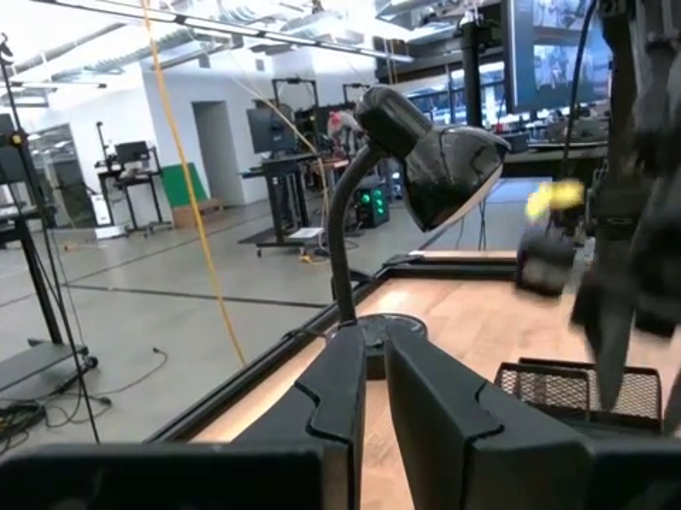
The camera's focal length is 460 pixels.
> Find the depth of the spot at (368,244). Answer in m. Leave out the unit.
4.54
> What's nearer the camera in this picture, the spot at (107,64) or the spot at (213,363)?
spot at (213,363)
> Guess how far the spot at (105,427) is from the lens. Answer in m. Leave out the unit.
2.02
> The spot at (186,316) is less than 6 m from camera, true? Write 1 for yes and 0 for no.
1
